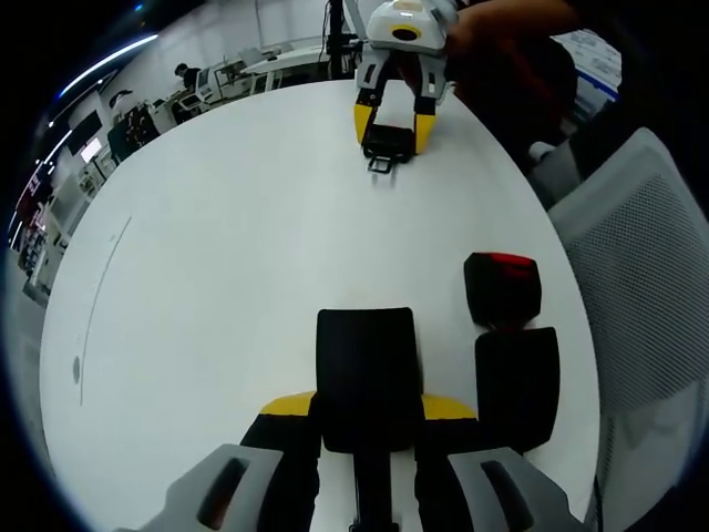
For this image, determine the depth of pixel (314, 380). (in mm) Roughly is fine. 128
Which of these two is further from the camera: pixel (448, 395), pixel (181, 190)? pixel (181, 190)
Does pixel (225, 417) or pixel (318, 169) sit farther from the camera? pixel (318, 169)
How far back from the lens is pixel (374, 151) in mm? Roughly is fine. 210
I'm checking: pixel (471, 188) further than 80 mm from the camera? Yes.
How long would a straight line from pixel (181, 190) to pixel (225, 417) be in mm? Roughly is fine. 284
